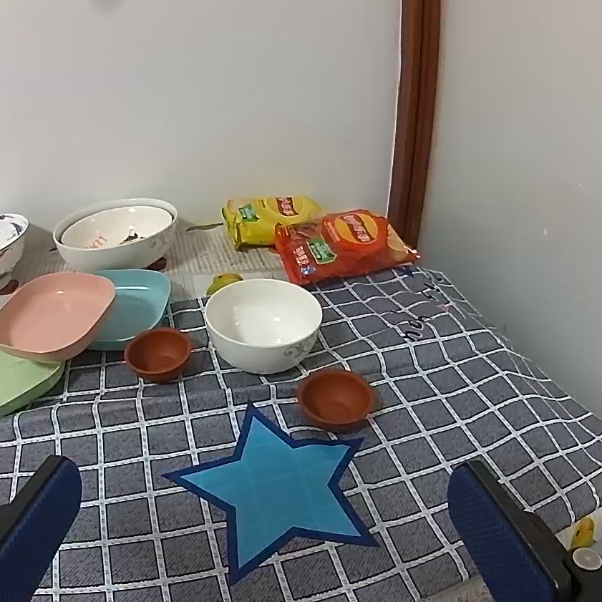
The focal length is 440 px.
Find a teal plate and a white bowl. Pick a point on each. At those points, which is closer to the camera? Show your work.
Teal plate: at (137, 309), depth ≈ 55.5 cm
White bowl: at (260, 322), depth ≈ 50.3 cm
Compare the depths: 50.3 < 55.5
Closer to the camera: white bowl
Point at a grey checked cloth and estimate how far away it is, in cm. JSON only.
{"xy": [133, 590], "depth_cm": 27.9}
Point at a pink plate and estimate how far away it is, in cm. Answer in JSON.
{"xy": [49, 322], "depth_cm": 48.3}
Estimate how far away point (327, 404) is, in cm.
41.5
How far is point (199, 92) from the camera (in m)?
0.648
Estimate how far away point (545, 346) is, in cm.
55.2
